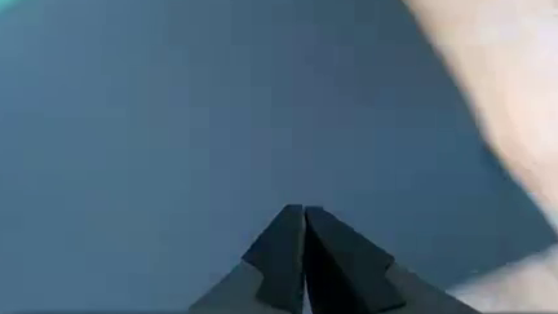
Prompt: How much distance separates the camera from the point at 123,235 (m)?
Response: 0.161 m.

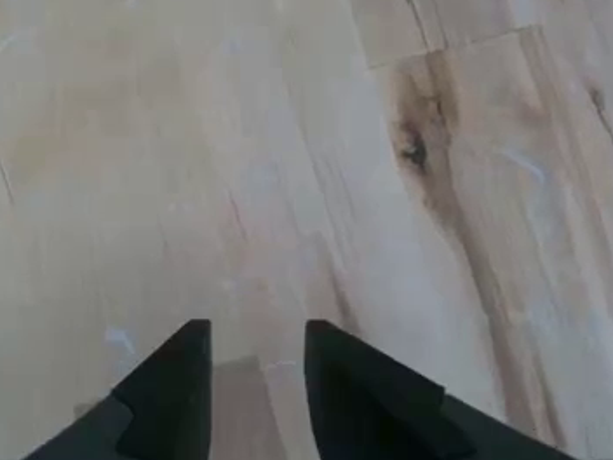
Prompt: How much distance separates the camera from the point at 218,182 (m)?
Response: 0.128 m.

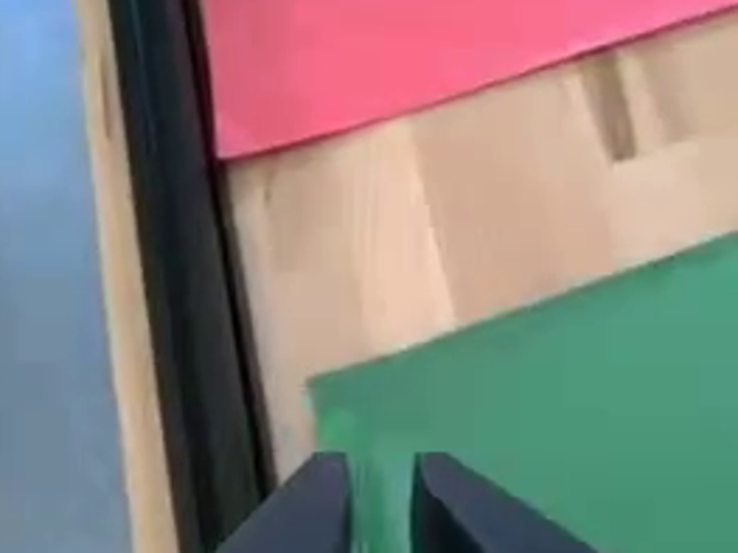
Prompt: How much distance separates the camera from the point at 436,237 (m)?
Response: 0.227 m.

